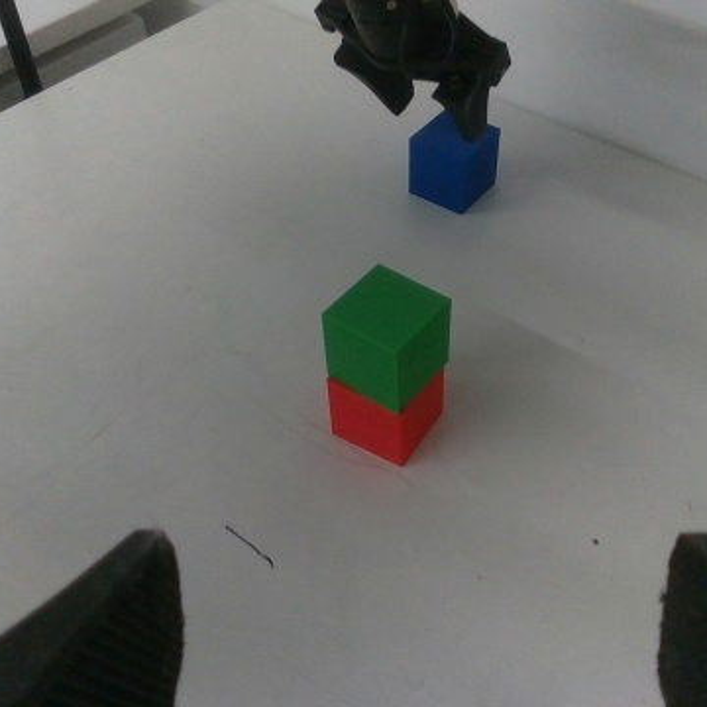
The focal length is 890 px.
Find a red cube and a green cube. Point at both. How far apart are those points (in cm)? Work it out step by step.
Red cube: at (383, 417), depth ~ 49.2 cm
Green cube: at (383, 332), depth ~ 45.6 cm
Offset across the image ~ 4.6 cm
Depth offset = 49.2 - 45.6 = 3.6 cm
Distance = sqrt(offset across the image**2 + depth offset**2) = sqrt(4.6**2 + 3.6**2) = 5.8 cm
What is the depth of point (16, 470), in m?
0.521
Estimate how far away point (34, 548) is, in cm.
48.4
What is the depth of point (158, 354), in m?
0.581
